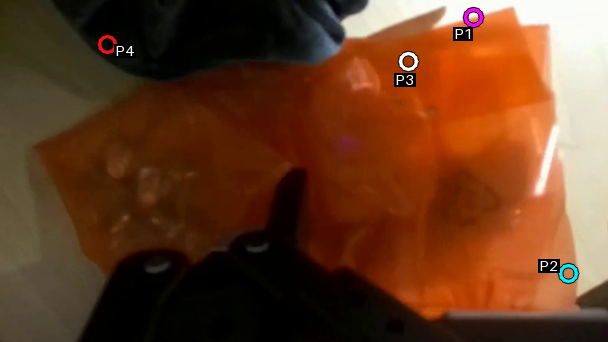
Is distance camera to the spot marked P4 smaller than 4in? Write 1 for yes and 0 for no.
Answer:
0
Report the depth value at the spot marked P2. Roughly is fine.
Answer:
8in
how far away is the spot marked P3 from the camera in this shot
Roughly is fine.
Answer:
7in
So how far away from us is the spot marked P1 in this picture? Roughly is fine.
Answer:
7in
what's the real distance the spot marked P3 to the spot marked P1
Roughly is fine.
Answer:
1in
